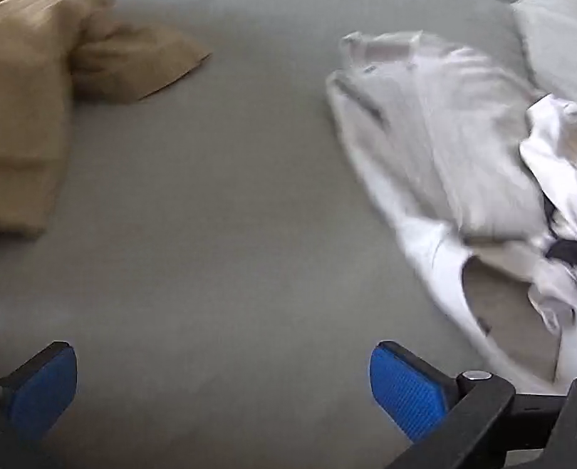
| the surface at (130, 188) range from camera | 10.8 inches |
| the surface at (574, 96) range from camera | 19.4 inches |
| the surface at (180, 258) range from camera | 10.1 inches |
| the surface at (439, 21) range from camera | 20.4 inches |
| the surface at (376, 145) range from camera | 14.1 inches |
